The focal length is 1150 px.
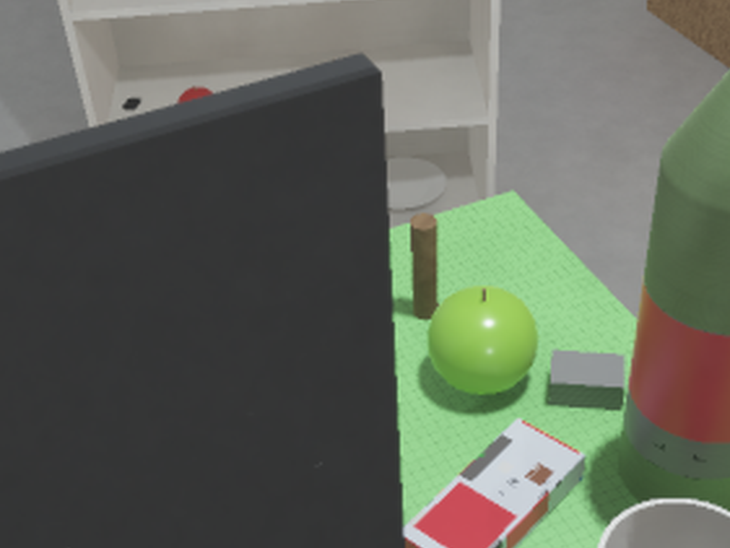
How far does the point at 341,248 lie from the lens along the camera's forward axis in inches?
9.40

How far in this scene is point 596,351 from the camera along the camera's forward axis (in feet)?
2.693

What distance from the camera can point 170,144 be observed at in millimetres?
207

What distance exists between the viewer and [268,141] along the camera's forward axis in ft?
0.710

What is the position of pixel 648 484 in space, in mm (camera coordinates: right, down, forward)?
(173, 129, 698)

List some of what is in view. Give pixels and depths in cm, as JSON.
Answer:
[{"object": "block", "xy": [588, 380], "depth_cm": 76.8}, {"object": "cylinder", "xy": [424, 266], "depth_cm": 82.5}]

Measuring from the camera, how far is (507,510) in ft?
2.243

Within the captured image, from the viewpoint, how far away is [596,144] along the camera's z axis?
8.727 ft

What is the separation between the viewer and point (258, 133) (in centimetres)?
21.4

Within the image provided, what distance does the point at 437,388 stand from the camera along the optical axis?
801 millimetres

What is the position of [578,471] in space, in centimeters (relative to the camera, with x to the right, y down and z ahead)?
(13.4, 12.4, 71.7)
